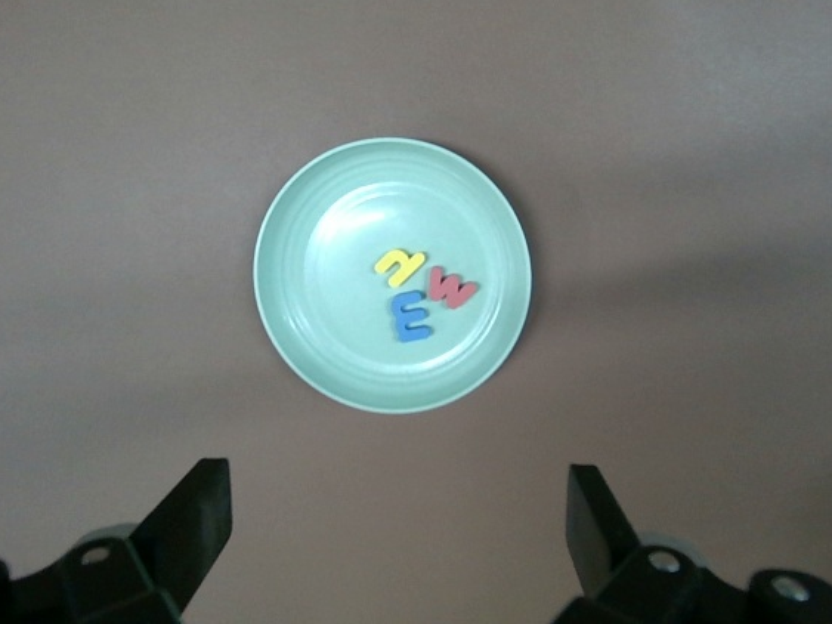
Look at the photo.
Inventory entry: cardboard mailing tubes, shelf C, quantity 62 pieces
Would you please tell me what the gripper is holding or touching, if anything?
The gripper isn't holding or touching anything.

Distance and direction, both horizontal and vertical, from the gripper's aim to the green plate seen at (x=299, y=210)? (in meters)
0.091 left / 0.087 up

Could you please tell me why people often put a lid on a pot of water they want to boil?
A lid keeps the heat in, so the water boils faster.

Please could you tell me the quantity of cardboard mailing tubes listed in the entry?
62 pieces

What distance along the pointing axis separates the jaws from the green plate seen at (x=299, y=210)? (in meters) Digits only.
0.267

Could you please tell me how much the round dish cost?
The photo can't show that.

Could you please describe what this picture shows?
A mint-green plate holding yellow, red and blue letter-shaped pieces sits on a plain brownish-grey surface, with two dark gripper fingers at the bottom of the view.

